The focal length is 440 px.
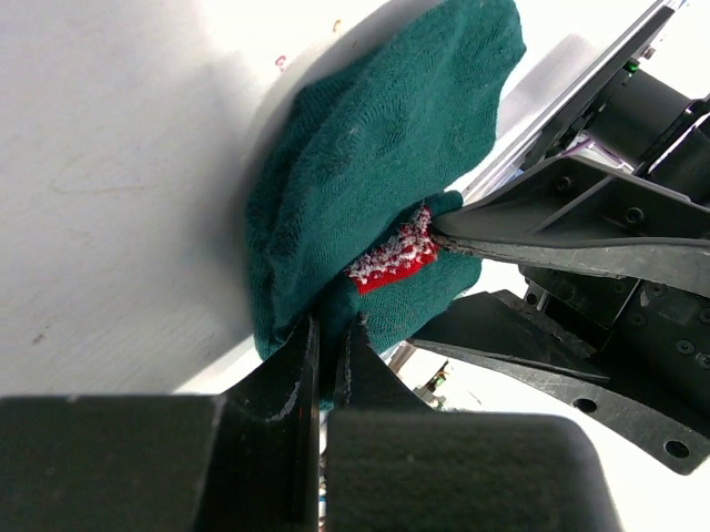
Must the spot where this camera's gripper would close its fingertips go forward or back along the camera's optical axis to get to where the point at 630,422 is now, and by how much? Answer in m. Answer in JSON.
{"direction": "forward", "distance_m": 0.020}

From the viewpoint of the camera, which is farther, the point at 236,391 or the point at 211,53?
the point at 236,391

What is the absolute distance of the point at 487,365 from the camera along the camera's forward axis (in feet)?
0.562

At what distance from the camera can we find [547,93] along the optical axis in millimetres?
255

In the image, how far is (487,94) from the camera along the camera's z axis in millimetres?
118

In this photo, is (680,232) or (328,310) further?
(680,232)

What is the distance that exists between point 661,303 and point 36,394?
7.84 inches

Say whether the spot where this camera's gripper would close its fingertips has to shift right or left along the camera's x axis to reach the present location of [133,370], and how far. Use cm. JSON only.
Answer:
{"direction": "left", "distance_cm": 4.3}

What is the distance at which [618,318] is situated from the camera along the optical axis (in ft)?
0.595

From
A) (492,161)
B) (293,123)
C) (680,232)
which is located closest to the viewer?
(293,123)

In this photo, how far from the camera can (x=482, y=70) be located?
108 millimetres

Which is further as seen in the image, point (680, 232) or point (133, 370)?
point (680, 232)

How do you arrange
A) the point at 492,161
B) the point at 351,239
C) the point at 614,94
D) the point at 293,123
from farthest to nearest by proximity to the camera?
the point at 614,94 → the point at 492,161 → the point at 351,239 → the point at 293,123

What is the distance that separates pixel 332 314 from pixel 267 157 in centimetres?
6.3

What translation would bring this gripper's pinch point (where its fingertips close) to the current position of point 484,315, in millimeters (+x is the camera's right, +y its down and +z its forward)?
(62, 2, 37)

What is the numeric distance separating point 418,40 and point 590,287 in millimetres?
148

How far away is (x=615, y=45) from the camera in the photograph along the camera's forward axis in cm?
33.2

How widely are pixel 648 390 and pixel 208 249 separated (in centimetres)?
17.4

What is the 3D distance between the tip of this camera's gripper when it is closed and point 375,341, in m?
0.015

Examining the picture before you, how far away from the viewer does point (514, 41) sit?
10.8 centimetres

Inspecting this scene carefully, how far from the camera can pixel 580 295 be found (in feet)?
0.627

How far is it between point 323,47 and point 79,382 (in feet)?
0.248

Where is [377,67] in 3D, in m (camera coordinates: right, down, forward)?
(0.005, -0.038, 0.080)

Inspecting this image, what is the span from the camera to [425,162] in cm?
12.0

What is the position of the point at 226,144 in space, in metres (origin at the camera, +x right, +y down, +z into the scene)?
(-0.020, -0.020, 0.069)

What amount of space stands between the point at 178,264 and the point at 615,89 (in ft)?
1.265

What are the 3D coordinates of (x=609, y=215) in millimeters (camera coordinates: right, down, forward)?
(101, -21, 170)
